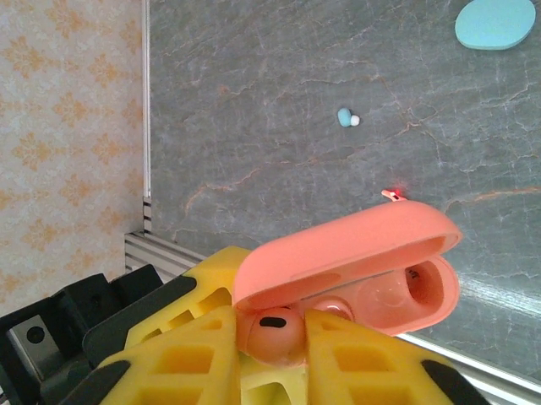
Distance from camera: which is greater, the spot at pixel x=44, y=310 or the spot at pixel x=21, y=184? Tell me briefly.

The spot at pixel x=21, y=184 is the farther one.

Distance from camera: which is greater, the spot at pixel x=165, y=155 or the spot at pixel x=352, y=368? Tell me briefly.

The spot at pixel x=165, y=155 is the farther one.

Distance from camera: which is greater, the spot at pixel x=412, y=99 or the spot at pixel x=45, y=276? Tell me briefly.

The spot at pixel x=45, y=276 is the farther one.

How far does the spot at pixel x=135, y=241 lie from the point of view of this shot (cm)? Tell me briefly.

I'd say 68.3 centimeters.

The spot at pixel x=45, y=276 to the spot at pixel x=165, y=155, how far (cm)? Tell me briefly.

Estimated: 30.2 centimeters.

